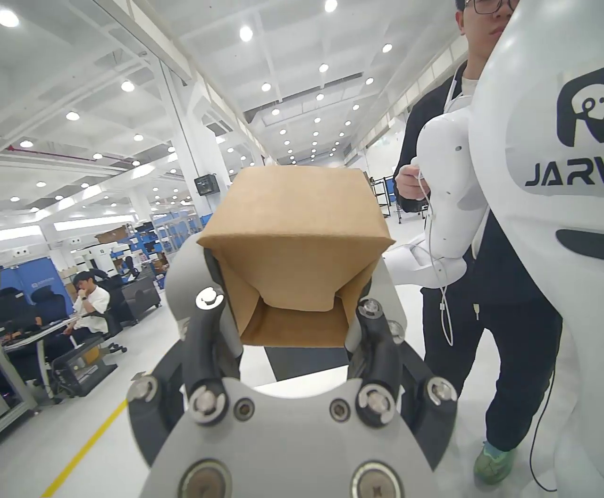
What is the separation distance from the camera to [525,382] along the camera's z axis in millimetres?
635

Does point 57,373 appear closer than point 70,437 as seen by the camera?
No

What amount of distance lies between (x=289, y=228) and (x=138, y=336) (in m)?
3.968

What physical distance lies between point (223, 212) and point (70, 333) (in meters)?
3.424

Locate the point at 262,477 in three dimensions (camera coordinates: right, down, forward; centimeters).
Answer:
(-0.7, 5.0, 4.7)

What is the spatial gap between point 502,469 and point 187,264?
1.377 metres

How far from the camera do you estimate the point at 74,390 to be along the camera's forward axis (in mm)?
2025

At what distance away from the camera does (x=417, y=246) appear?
20.37 inches

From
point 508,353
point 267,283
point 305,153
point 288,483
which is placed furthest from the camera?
point 305,153

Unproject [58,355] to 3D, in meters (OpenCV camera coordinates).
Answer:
(-2.520, 1.100, 2.203)

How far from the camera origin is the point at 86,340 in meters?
2.369

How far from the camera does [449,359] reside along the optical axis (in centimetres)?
83.9

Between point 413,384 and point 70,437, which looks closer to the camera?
point 413,384

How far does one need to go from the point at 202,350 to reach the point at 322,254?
0.194 ft

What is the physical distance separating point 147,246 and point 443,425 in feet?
23.044

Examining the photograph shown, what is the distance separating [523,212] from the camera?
0.140m

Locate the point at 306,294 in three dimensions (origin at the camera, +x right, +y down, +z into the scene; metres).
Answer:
(0.007, 0.024, 0.127)

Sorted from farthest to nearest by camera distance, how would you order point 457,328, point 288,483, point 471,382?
point 471,382, point 457,328, point 288,483

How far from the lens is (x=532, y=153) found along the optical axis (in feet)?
0.378

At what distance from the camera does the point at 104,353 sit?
8.278ft

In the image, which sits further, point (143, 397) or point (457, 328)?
point (457, 328)

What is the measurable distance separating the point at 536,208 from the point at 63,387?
3.373 meters

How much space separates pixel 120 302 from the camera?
139.49 inches
